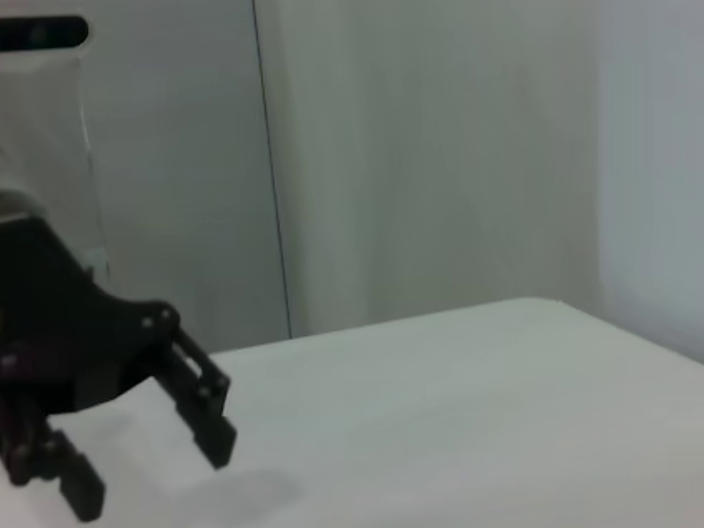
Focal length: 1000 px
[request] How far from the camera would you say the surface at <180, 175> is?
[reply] 69.7in
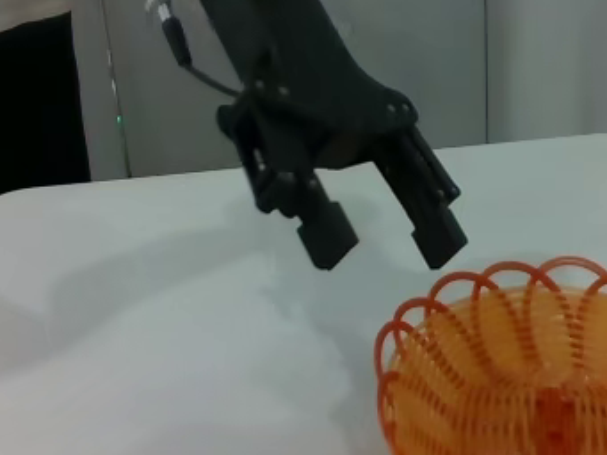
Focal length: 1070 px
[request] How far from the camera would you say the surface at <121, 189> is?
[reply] 26.6in
